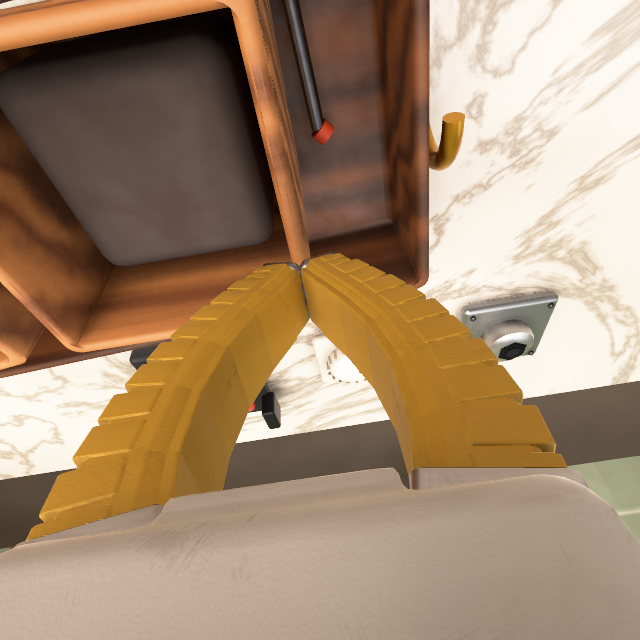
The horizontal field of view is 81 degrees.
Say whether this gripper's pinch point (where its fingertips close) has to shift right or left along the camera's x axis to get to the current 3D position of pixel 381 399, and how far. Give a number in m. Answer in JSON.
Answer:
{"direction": "right", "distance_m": 0.025}

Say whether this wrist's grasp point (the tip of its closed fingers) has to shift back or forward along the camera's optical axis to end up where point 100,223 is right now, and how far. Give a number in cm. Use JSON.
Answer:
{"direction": "forward", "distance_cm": 6.2}

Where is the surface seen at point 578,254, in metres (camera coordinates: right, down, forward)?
(0.322, -0.082, 0.467)

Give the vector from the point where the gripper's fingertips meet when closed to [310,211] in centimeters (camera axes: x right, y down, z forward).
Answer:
(-0.3, -9.6, 21.3)

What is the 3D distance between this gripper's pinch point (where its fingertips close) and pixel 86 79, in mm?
144

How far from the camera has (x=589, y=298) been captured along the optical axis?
1.733ft

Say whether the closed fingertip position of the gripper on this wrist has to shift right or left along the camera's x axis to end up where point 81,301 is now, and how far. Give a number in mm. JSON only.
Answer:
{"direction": "left", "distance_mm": 150}

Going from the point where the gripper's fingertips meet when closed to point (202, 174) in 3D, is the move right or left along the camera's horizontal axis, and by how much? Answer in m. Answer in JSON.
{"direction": "left", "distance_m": 0.060}

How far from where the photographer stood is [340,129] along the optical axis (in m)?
0.326

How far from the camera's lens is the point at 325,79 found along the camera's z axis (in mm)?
298

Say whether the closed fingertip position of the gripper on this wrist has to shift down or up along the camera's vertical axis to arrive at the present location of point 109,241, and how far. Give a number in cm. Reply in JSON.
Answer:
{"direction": "up", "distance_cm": 3.6}

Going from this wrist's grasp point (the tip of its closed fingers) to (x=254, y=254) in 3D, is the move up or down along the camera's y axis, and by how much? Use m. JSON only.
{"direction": "up", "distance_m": 0.034}

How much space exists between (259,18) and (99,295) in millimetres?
207

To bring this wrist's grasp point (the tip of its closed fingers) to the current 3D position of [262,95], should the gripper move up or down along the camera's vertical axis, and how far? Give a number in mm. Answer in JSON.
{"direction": "up", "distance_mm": 72}

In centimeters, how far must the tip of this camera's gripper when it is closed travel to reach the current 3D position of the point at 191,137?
10.8

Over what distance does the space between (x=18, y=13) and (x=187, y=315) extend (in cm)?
15.2

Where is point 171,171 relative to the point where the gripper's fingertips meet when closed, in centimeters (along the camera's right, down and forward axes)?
(-7.7, -7.0, 4.3)

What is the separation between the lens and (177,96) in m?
0.184

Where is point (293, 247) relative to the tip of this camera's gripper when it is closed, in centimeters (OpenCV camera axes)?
(-0.7, -2.4, 2.7)

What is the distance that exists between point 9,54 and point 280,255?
19.3 centimetres
